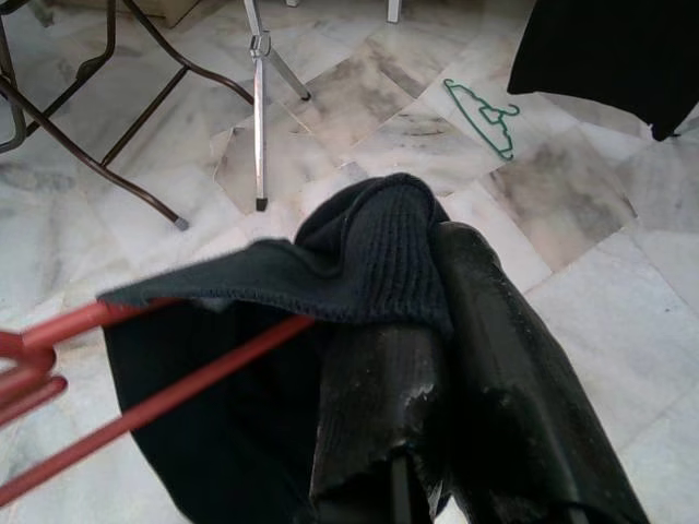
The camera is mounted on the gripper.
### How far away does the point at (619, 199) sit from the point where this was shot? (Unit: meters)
~1.073 meters

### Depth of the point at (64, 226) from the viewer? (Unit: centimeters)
~104.6 centimeters

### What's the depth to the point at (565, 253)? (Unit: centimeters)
~99.0 centimeters

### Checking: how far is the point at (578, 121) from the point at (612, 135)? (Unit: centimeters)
~9.4 centimeters

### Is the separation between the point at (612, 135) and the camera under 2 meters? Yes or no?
yes

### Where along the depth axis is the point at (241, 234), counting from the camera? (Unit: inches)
~40.4 inches

